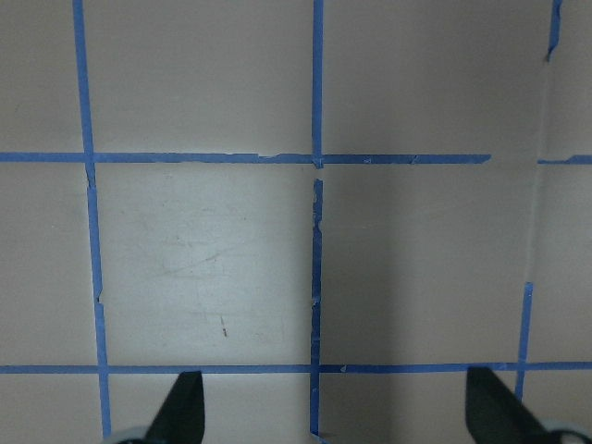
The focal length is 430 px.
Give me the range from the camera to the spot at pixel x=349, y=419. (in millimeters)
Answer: Roughly 506 mm
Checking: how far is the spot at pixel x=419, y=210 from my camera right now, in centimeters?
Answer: Roughly 46.7 cm
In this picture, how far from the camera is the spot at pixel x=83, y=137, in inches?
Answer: Roughly 17.6 in
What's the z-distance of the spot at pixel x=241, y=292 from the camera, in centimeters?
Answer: Roughly 47.8 cm
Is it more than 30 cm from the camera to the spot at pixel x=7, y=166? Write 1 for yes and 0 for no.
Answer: 1
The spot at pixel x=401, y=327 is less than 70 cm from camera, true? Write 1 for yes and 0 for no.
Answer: 1
